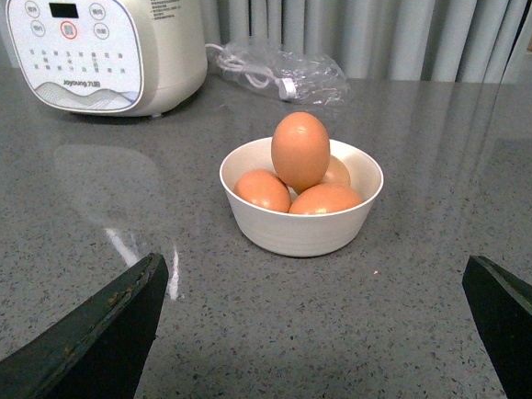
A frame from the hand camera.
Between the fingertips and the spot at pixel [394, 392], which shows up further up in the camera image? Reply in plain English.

In the camera image, the fingertips appear further up.

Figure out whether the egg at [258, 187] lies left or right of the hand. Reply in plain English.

With the gripper as reference, the egg at [258, 187] sits to the left.

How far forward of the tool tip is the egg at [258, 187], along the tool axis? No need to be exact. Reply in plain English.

To be level with the egg at [258, 187], the gripper must still advance 15cm.

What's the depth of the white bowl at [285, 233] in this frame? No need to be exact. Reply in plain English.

The estimated depth of the white bowl at [285, 233] from the camera is 23cm.

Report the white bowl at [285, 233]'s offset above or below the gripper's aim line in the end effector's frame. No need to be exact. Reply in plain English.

The up/down offset of the white bowl at [285, 233] from the tool axis, in the gripper's own frame, is 7cm down.

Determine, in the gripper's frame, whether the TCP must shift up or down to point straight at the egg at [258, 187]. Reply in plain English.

In the gripper frame, the vertical direction toward the egg at [258, 187] is down.

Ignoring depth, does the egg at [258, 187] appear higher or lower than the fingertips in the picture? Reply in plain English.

The egg at [258, 187] is higher in the picture.

